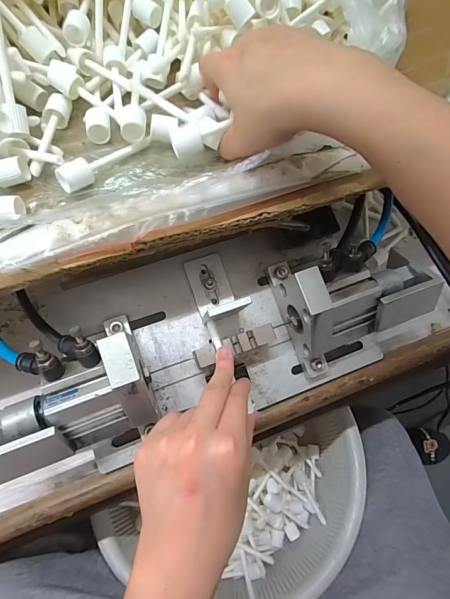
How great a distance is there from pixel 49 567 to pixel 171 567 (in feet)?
0.799

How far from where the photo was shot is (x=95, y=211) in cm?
23.7

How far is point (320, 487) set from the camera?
0.537 meters

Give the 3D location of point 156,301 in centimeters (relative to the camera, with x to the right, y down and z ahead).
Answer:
(-6.3, 0.1, 32.5)

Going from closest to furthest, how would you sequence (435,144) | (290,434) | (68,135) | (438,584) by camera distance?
(435,144) → (68,135) → (438,584) → (290,434)

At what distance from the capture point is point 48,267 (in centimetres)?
23.1

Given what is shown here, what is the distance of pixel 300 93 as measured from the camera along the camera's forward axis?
193mm

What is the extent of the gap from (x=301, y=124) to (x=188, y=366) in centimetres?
21.4

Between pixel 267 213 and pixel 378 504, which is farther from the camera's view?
pixel 378 504

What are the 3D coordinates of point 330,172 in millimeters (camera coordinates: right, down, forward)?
(78, -94, 261)

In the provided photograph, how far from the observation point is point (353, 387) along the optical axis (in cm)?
34.4

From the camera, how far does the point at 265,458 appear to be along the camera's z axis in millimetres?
516

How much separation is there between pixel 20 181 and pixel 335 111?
0.221m

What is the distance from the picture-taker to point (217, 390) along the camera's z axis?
0.247 metres

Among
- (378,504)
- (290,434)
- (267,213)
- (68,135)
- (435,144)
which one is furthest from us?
(290,434)

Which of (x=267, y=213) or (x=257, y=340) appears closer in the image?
(x=267, y=213)

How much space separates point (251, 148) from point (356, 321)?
16.7 cm

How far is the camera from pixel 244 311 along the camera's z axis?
0.335 meters

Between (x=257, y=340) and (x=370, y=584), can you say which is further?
(x=370, y=584)

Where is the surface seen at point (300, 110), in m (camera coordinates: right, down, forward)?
(0.042, -0.105, 0.196)

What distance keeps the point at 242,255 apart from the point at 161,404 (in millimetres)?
157

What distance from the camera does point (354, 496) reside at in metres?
0.461
